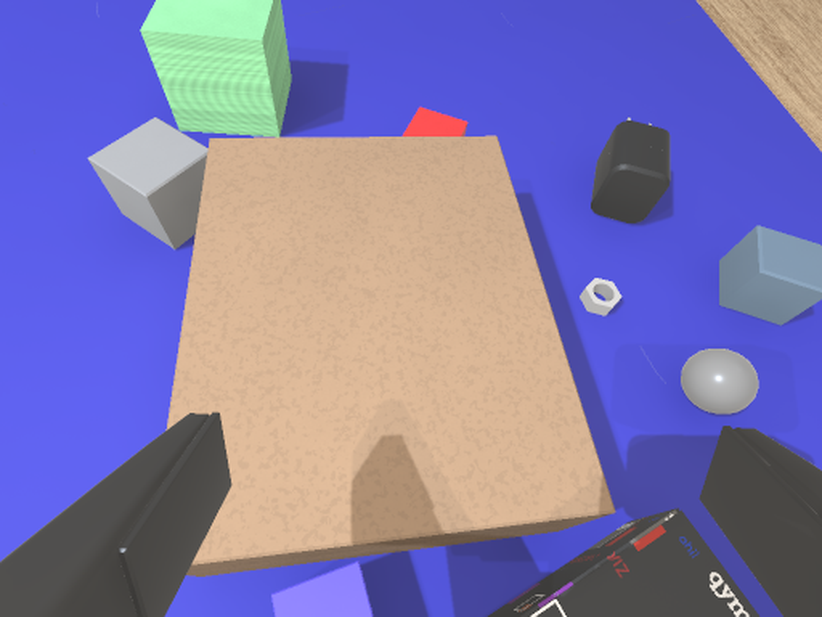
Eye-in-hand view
The block seen at (x=222, y=63): how do the jaws need to move on all three axes to get there? Use cm.
Answer:
11.4 centimetres left, 8.5 centimetres up, 20.1 centimetres forward
Which way is the box seen at (x=376, y=354), left or right of the gripper jaws?
Answer:
Left
What side-to-side motion aligns the claw with point (x=639, y=362)? Use cm.
Answer:
9.7 centimetres right
What lateral correction lines the TCP up with the cube seen at (x=771, y=275)? Use cm.
Answer:
15.6 centimetres right
How far are the fingers' ends from the plug? Use cm.
Answer:
About 21.1 centimetres
how much to move the arm left or right and up or down so it lines up with the block seen at (x=156, y=179)
Use cm.
Answer:
12.8 centimetres left, 3.4 centimetres up
Report the distance the ball lies ahead of the fingertips along the gripper's heading. Use cm.
Answer:
About 9.9 centimetres
